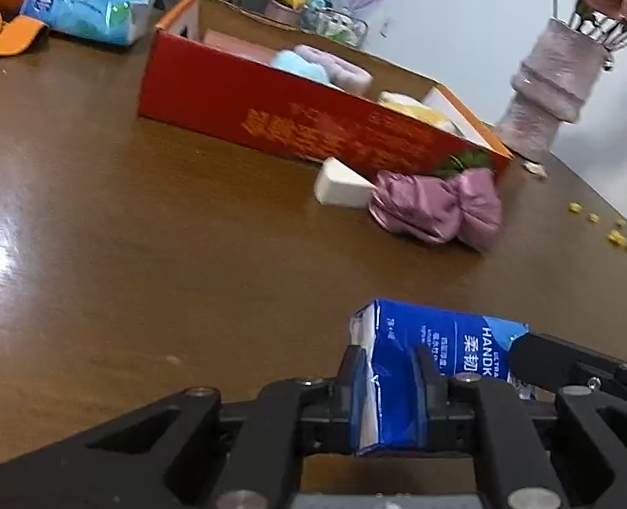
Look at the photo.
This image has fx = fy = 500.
Compute the depth of point (351, 105) in camera coordinates. Tell me briefly.
About 14.9 in.
Compute the depth of the red cardboard box near (272, 116) in camera coordinates. Tell me briefly.
About 14.9 in.
Compute the depth of the purple satin scrunchie near (439, 205) in camera coordinates. Tell me briefly.
About 14.2 in.
Compute the depth of point (243, 433) in camera coordinates. Tell me briefly.
About 3.2 in.
Compute the depth of point (157, 163) in camera coordinates. Tell me briefly.
About 12.9 in.
Compute the depth of the white sponge wedge near (341, 185) in camera coordinates. Tell me briefly.
About 14.4 in.
Where along the depth axis is the tissue packet near (87, 5), counting from the camera? Tell me briefly.
16.8 in.
Depth of point (235, 123) from the viewer? Tell me briefly.
Close to 15.0 in.
